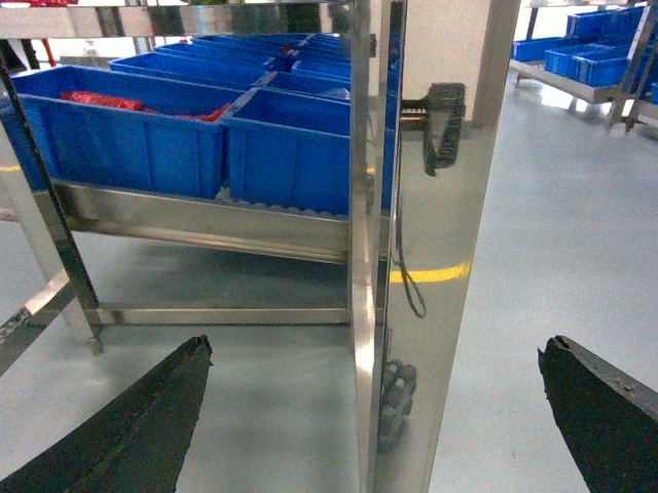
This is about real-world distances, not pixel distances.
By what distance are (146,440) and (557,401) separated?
0.087 m

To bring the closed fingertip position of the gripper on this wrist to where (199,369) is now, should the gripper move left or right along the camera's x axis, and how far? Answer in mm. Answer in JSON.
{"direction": "left", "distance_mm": 41}

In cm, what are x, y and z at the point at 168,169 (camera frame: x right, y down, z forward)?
(-34.5, -17.6, 84.2)

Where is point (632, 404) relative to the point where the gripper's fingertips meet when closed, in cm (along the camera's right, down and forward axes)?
(4.4, 0.4, -2.9)

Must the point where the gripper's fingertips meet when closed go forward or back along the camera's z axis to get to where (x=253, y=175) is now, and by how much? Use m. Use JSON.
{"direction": "forward", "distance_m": 0.753}

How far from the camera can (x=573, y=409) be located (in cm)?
8.7

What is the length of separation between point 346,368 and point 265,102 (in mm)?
709

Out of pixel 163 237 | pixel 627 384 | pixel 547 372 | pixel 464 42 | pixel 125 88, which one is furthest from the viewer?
pixel 125 88

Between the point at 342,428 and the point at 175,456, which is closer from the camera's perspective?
the point at 175,456

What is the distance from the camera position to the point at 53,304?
74.7 cm

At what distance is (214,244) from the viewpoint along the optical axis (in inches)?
34.91

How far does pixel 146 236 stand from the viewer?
87.8 cm

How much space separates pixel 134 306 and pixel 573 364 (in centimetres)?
97.8

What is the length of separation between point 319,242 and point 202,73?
0.924 meters

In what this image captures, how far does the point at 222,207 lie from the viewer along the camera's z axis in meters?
0.833

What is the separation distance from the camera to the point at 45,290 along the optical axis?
76.3 cm

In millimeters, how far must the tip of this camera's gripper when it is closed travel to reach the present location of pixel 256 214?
767

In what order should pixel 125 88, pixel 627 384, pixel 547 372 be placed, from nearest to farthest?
1. pixel 627 384
2. pixel 547 372
3. pixel 125 88

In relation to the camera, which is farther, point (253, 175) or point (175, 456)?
point (253, 175)

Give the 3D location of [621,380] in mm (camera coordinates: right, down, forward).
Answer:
(56, 24, 79)

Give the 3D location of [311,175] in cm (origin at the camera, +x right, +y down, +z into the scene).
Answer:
(-5.2, -16.8, 85.7)

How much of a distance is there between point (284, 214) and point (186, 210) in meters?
0.199

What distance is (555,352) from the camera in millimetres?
93

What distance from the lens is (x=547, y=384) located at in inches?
3.87

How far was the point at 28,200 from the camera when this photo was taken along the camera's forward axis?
0.708m

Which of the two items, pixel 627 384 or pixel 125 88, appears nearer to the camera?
pixel 627 384

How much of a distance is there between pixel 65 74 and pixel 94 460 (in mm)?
1237
